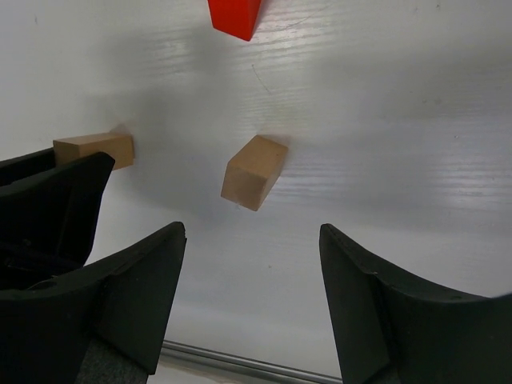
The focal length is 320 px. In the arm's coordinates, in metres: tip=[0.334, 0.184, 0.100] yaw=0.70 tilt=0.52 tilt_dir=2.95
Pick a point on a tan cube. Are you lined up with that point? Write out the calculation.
Tan cube: at (254, 168)
Where the gripper would land: (295, 166)
Gap right in the picture ≈ -0.013 m
Gap up in the picture ≈ 0.015 m
Picture right, in the arm's axes = (cos(yaw), sin(yaw)) = (cos(0.70), sin(0.70)) = (0.765, 0.644)
Picture up, in the arm's axes = (-sin(yaw), cos(yaw)) = (-0.644, 0.765)
Move = gap right * picture right + gap up * picture up = -0.013 * (0.765, 0.644) + 0.015 * (-0.644, 0.765) = (-0.020, 0.003) m
Target = tip + move = (0.334, 0.184) + (-0.020, 0.003) = (0.314, 0.187) m
Distance to move = sqrt((-0.020)^2 + 0.003^2) = 0.02022 m
Lined up (within 0.02 m)? 0.02022 >= 0.02, so no
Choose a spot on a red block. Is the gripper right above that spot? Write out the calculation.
Red block: at (234, 16)
Where the gripper would land: (295, 166)
Gap right in the picture ≈ -0.036 m
Gap up in the picture ≈ 0.092 m
Picture right, in the arm's axes = (cos(yaw), sin(yaw)) = (cos(0.70), sin(0.70)) = (0.765, 0.644)
Picture up, in the arm's axes = (-sin(yaw), cos(yaw)) = (-0.644, 0.765)
Move = gap right * picture right + gap up * picture up = -0.036 * (0.765, 0.644) + 0.092 * (-0.644, 0.765) = (-0.087, 0.047) m
Target = tip + move = (0.334, 0.184) + (-0.087, 0.047) = (0.247, 0.231) m
Distance to move = sqrt((-0.087)^2 + 0.047^2) = 0.099 m
Lined up (within 0.02 m)? 0.099 >= 0.02, so no
